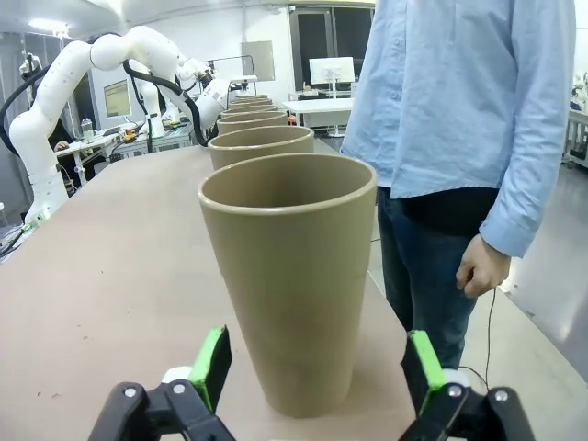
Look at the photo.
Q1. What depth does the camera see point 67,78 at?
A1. The depth is 0.73 metres.

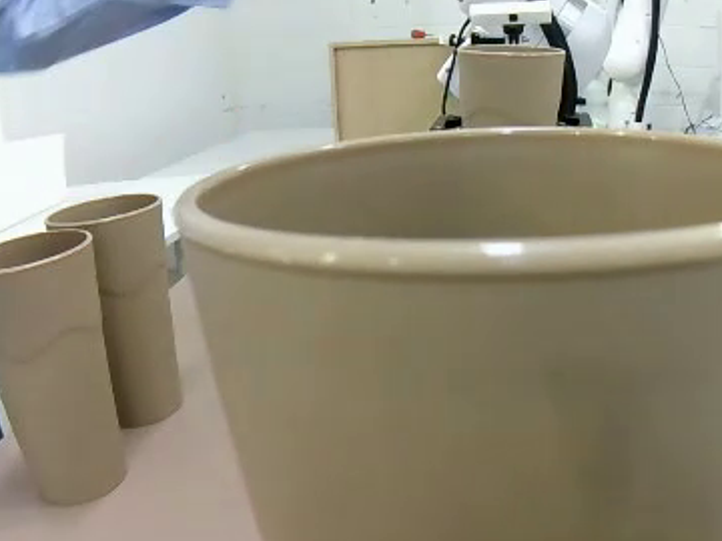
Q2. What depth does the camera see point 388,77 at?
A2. The depth is 2.25 metres.

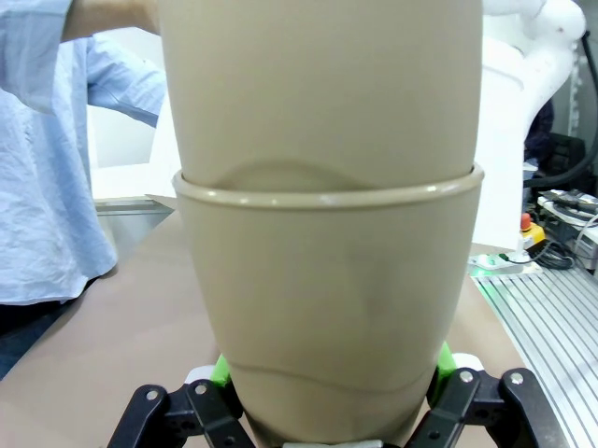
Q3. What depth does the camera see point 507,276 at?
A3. The depth is 0.73 metres.

